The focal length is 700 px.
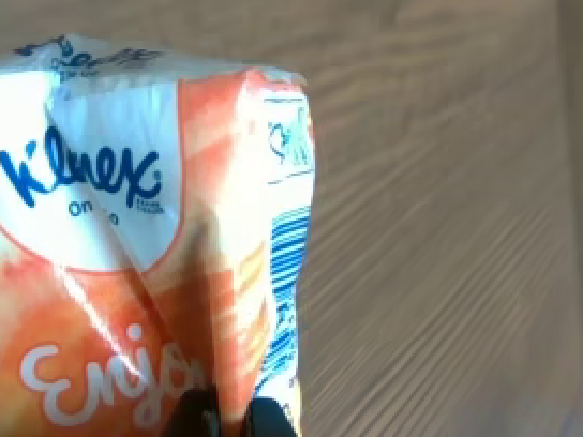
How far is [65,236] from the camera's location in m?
0.089

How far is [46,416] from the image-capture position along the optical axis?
91 millimetres

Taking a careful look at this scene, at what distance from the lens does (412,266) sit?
36.5 cm

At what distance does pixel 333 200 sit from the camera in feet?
0.989

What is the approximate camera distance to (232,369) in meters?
0.083

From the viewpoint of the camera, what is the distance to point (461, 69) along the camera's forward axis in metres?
0.405

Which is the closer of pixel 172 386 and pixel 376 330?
pixel 172 386

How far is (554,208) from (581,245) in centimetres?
8.1

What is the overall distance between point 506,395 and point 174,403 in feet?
1.429

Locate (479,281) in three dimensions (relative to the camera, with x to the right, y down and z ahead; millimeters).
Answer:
(113, 38, 438)

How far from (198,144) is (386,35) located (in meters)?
0.269

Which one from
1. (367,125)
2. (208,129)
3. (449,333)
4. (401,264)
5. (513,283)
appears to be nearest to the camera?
(208,129)

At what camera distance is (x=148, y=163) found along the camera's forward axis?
0.085 meters

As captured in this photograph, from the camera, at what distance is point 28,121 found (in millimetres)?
88

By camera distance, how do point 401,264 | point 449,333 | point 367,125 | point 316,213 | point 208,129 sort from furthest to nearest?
point 449,333 > point 401,264 > point 367,125 > point 316,213 > point 208,129

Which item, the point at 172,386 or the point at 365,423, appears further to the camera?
the point at 365,423

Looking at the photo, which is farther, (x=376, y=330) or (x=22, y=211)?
(x=376, y=330)

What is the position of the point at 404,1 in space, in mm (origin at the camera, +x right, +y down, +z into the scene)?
(56, -109, 346)

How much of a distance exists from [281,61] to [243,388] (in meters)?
0.201

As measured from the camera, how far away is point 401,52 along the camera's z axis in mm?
346

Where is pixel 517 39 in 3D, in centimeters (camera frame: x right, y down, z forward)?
(15.3, -12.2, 47.9)

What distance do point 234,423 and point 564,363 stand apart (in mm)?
567

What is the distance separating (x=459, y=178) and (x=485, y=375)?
131 millimetres
